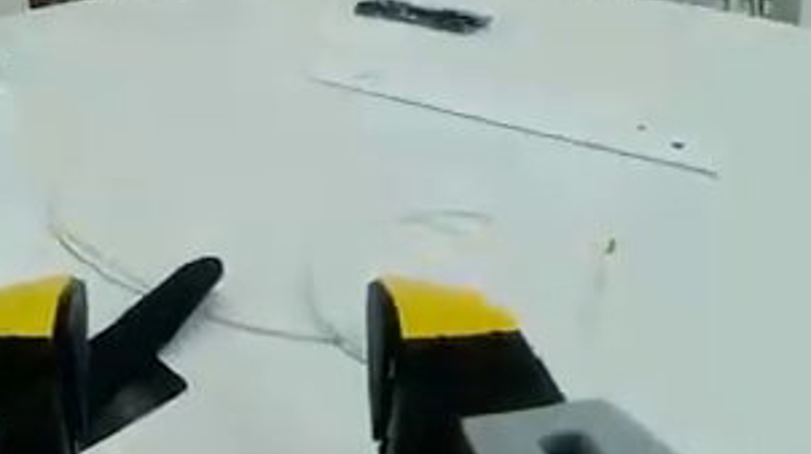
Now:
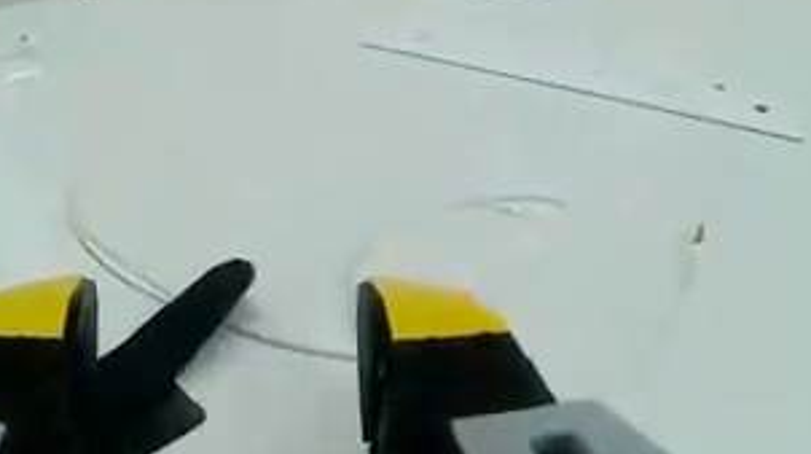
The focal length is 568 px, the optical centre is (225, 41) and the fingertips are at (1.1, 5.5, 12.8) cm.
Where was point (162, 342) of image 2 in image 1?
[139, 330]
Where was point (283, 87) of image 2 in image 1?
[237, 114]
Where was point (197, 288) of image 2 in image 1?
[170, 283]
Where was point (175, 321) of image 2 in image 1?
[151, 311]
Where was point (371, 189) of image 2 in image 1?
[319, 204]
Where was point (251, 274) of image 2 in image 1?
[219, 269]
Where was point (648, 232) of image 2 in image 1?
[567, 246]
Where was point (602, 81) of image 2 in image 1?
[533, 118]
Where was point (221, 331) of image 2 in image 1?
[192, 320]
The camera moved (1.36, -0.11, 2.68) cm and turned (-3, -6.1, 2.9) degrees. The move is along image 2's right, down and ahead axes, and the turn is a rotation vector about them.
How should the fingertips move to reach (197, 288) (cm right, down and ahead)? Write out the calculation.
Match in image 1: (170, 283)
Lens distortion: large, but it has little effect on this depth
With the camera's turn undone = (170, 283) rotated by (3, 6.1, -2.9) degrees = (242, 249)
Parallax in x = 242 − 197 = 45 px
Pixels from centre = 242 − 225 = 17 px
Depth = (focal length × move right − pixels from centre × move ahead) ÷ parallax = (568 × 1.36 − 17 × 2.68) ÷ 45 = (772.48 − 45.56) ÷ 45 = 726.92 ÷ 45 = 16.2 cm
Right of the camera ≈ -0.9 cm
Down from the camera ≈ 7.5 cm
From the fingertips = (right, down, depth) − fingertips = (-0.9, 7.5, 16.2) − (1.1, 5.5, 12.8) = (-2.0, 2.0, 3.4) cm
Between the fingers? no
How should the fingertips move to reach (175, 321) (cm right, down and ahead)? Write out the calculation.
Match in image 1: (151, 311)
Lens distortion: large, but it has little effect on this depth
With the camera's turn undone = (151, 311) rotated by (3, 6.1, -2.9) degrees = (225, 275)
Parallax in x = 225 − 175 = 50 px
Pixels from centre = 225 − 225 = 0 px
Depth = (focal length × move right − pixels from centre × move ahead) ÷ parallax = (568 × 1.36 − 0 × 2.68) ÷ 50 = (772.48 − 0) ÷ 50 = 772.48 ÷ 50 = 15.4 cm
Right of the camera ≈ -1.5 cm
Down from the camera ≈ 8.3 cm
From the fingertips = (right, down, depth) − fingertips = (-1.5, 8.3, 15.4) − (1.1, 5.5, 12.8) = (-2.6, 2.8, 2.6) cm
Between the fingers? no
